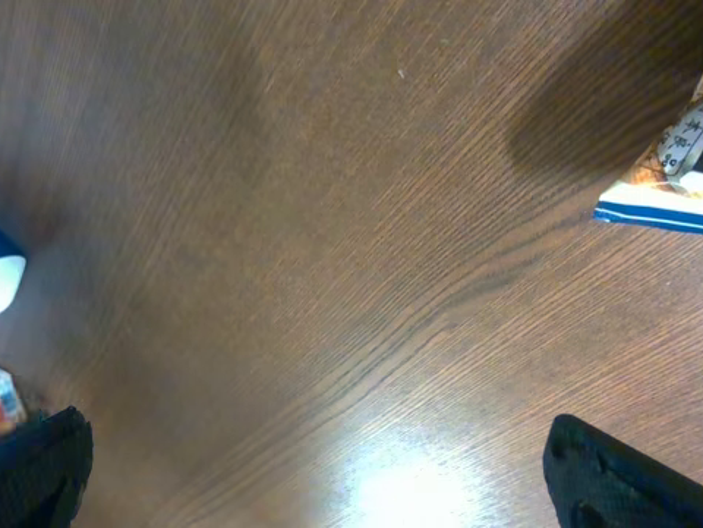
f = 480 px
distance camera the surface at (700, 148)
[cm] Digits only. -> 16.2
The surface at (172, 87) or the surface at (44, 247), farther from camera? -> surface at (44, 247)
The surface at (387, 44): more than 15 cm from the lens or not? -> yes
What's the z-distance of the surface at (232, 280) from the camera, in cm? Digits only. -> 32.4
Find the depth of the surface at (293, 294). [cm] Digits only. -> 31.2
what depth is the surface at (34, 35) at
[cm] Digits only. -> 29.5
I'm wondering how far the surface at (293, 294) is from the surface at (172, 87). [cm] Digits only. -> 14.8
